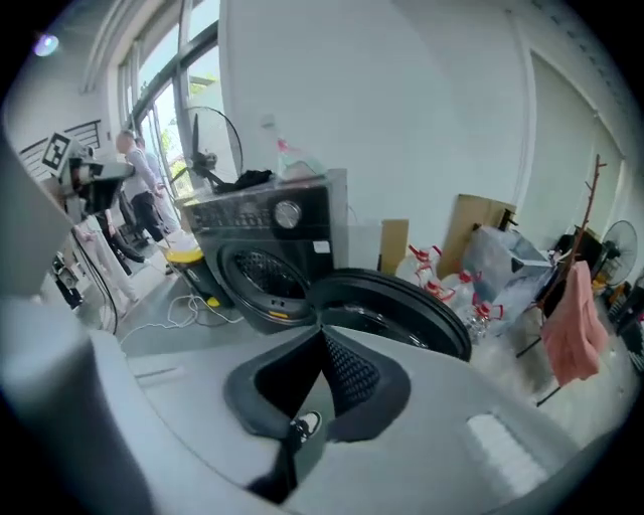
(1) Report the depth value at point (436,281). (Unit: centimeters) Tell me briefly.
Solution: Relative to the camera, point (436,281) sits at a depth of 59.4 centimeters.
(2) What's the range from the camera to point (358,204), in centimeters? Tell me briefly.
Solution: Point (358,204) sits 105.5 centimeters from the camera.
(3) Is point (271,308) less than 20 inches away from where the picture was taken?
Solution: No
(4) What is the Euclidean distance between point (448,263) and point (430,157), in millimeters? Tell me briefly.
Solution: The Euclidean distance from point (448,263) to point (430,157) measures 881 millimeters.
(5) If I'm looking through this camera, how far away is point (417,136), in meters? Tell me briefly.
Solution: From the lens, point (417,136) is about 0.703 meters away.
